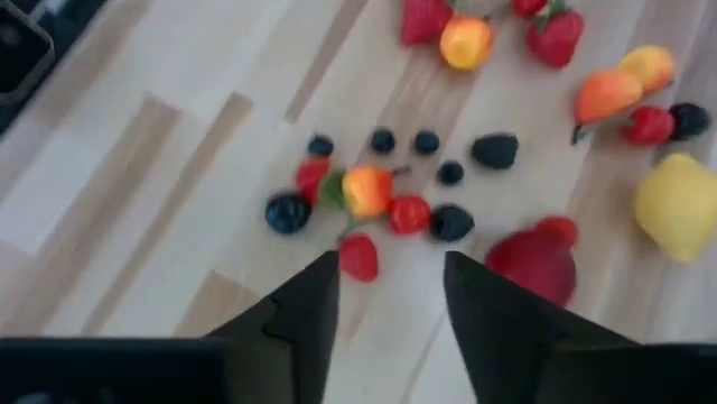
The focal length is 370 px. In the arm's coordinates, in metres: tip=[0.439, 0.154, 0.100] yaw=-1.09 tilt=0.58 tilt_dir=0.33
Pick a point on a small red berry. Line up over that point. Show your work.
Small red berry: pixel (359, 257)
Spot straight below the gripper: (362, 274)
Error right in the image ≈ -0.002 m
Error up in the image ≈ 0.009 m
Image right, in the arm's axes = (cos(yaw), sin(yaw)) = (cos(-1.09), sin(-1.09)) = (0.462, -0.887)
Image up, in the arm's axes = (-sin(yaw), cos(yaw)) = (0.887, 0.462)
Move = error right × image right + error up × image up = -0.002 × (0.462, -0.887) + 0.009 × (0.887, 0.462) = (0.007, 0.006) m
Goal = tip + move = (0.439, 0.154) + (0.007, 0.006) = (0.446, 0.160) m
Length of the move = √(0.007² + 0.006²) = 0.009 m
Lined up before the move (within 0.02 m)? 0.009 < 0.02, so yes
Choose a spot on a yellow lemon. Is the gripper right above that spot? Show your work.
Yellow lemon: pixel (680, 204)
Spot straight below the gripper: (362, 274)
Error right in the image ≈ 0.180 m
Error up in the image ≈ 0.039 m
Image right, in the arm's axes = (cos(yaw), sin(yaw)) = (cos(-1.09), sin(-1.09)) = (0.462, -0.887)
Image up, in the arm's axes = (-sin(yaw), cos(yaw)) = (0.887, 0.462)
Move = error right × image right + error up × image up = 0.180 × (0.462, -0.887) + 0.039 × (0.887, 0.462) = (0.118, -0.142) m
Goal = tip + move = (0.439, 0.154) + (0.118, -0.142) = (0.557, 0.012) m
Length of the move = √(0.118² + (-0.142)²) = 0.185 m
Lined up (within 0.02 m)? 0.185 ≥ 0.02, so no
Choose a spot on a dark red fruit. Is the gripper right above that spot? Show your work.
Dark red fruit: pixel (537, 260)
Spot straight below the gripper: (362, 274)
Error right in the image ≈ 0.087 m
Error up in the image ≈ 0.007 m
Image right, in the arm's axes = (cos(yaw), sin(yaw)) = (cos(-1.09), sin(-1.09)) = (0.462, -0.887)
Image up, in the arm's axes = (-sin(yaw), cos(yaw)) = (0.887, 0.462)
Move = error right × image right + error up × image up = 0.087 × (0.462, -0.887) + 0.007 × (0.887, 0.462) = (0.046, -0.074) m
Goal = tip + move = (0.439, 0.154) + (0.046, -0.074) = (0.485, 0.080) m
Length of the move = √(0.046² + (-0.074)²) = 0.087 m
Lined up (within 0.02 m)? 0.087 ≥ 0.02, so no
